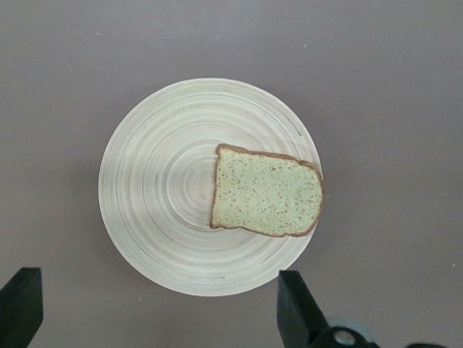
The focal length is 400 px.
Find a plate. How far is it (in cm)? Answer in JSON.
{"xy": [159, 157], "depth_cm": 54.7}
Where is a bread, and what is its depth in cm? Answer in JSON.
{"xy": [269, 193], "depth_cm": 51.8}
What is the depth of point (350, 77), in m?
0.541
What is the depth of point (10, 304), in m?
0.124
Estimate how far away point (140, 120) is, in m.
0.522
